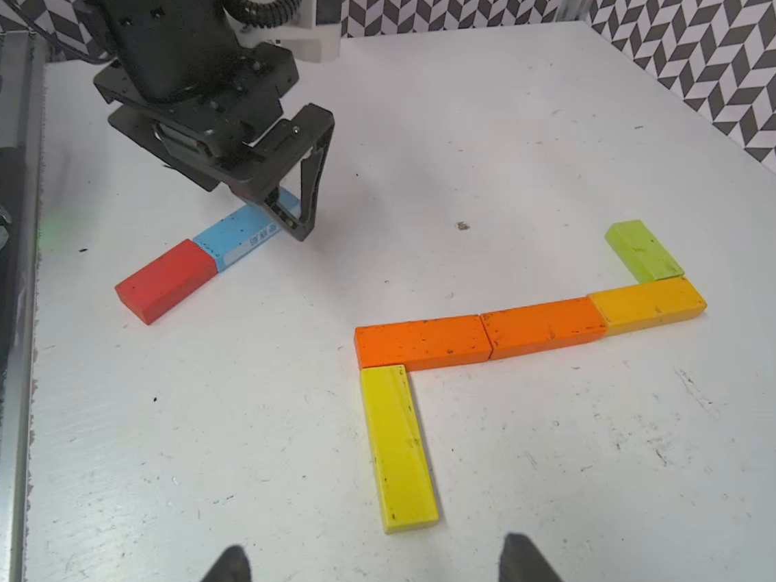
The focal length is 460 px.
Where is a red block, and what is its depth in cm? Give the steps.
Location: (183, 270)
Edges: (128, 308), (204, 251)
Size in the image = sqrt((204 - 128)^2 + (308 - 251)^2) = 95 px
Actual size: about 6.3 cm
Distance from the camera = focal length * actual size / size in the image = 460 * 6.3 / 95 = 30.5 cm
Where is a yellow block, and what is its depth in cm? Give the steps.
Location: (406, 498)
Edges: (372, 452), (421, 442)
Size in the image = sqrt((421 - 372)^2 + (452 - 442)^2) = 50 px
Actual size: about 2.9 cm
Distance from the camera = focal length * actual size / size in the image = 460 * 2.9 / 50 = 26.7 cm
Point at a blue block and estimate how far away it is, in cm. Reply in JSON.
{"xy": [247, 227], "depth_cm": 35.6}
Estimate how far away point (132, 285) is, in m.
0.312
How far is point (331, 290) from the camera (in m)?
0.340
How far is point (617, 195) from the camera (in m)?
0.447
